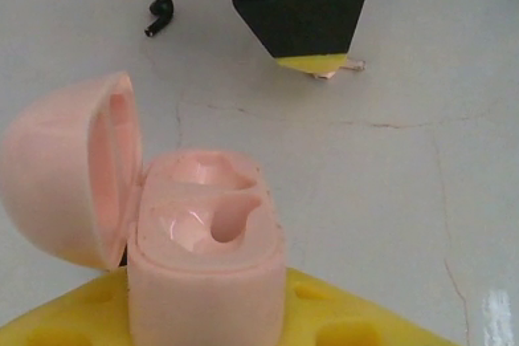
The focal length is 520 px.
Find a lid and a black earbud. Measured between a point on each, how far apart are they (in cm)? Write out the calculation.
Lid: pixel (70, 154), depth ~ 6.3 cm
Black earbud: pixel (162, 8), depth ~ 33.4 cm
Gap in the image plane ~ 7.0 cm
Depth gap = 33.4 - 6.3 = 27.1 cm
Straight-line distance = sqrt(gap in the image plane**2 + depth gap**2) = sqrt(7.0**2 + 27.1**2) = 28.0 cm
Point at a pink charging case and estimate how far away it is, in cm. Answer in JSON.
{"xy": [193, 220], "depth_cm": 7.2}
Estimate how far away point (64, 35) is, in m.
0.33
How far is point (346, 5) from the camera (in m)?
0.22
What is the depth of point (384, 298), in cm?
21.5
